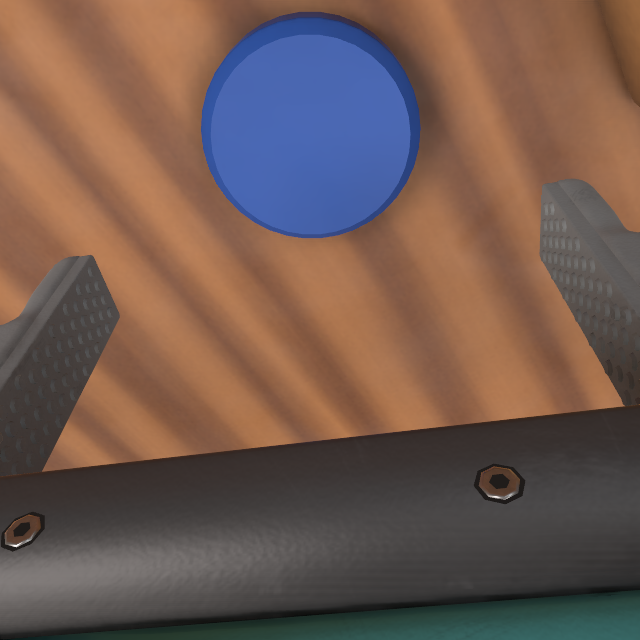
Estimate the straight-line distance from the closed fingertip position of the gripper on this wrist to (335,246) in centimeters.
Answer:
14.2

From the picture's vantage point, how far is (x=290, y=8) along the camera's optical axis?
0.772 feet

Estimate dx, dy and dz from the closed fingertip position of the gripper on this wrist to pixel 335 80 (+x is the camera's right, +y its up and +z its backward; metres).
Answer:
(0.007, 0.074, -0.075)

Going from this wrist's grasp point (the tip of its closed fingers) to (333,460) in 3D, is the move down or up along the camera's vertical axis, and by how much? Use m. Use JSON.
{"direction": "down", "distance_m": 0.032}

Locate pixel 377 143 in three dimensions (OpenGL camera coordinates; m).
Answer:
(0.023, 0.071, -0.240)

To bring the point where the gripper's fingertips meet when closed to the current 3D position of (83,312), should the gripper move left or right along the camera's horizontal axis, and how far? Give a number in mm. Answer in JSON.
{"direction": "left", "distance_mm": 56}

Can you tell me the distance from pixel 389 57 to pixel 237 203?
0.084 meters

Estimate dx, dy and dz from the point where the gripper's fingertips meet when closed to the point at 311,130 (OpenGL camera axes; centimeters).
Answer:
(-0.2, 5.9, -8.6)

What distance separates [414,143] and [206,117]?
0.084 meters

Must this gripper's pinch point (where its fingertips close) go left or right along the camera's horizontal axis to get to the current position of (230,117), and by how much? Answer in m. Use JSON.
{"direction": "left", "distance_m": 0.034}

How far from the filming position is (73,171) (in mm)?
271

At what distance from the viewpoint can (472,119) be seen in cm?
25.9

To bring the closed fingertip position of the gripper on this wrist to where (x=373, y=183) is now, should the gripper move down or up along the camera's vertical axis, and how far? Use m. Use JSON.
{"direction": "up", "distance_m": 0.040}

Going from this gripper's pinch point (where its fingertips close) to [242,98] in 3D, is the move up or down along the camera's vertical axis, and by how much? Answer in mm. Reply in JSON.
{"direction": "up", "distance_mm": 69}

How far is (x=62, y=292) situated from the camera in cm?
13.8

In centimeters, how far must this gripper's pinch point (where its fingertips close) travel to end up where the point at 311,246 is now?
14.2

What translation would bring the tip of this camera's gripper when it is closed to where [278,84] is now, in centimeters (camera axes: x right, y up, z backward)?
(-1.4, 7.3, -7.6)

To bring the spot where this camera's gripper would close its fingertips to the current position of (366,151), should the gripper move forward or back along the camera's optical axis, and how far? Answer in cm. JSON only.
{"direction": "forward", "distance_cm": 9.0}

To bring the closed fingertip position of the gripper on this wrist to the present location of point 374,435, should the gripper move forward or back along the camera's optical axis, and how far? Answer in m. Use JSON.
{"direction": "back", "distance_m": 0.085}

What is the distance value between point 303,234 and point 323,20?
85 millimetres
